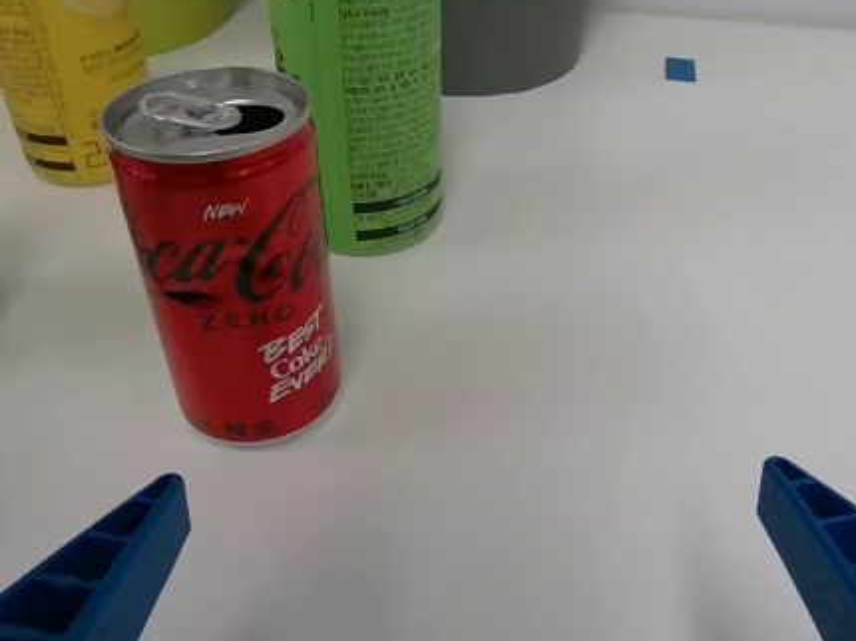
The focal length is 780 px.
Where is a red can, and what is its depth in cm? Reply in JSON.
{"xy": [227, 261], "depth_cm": 19.9}
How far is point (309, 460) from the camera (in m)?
0.240
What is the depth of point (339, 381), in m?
0.262
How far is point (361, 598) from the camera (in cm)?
20.4
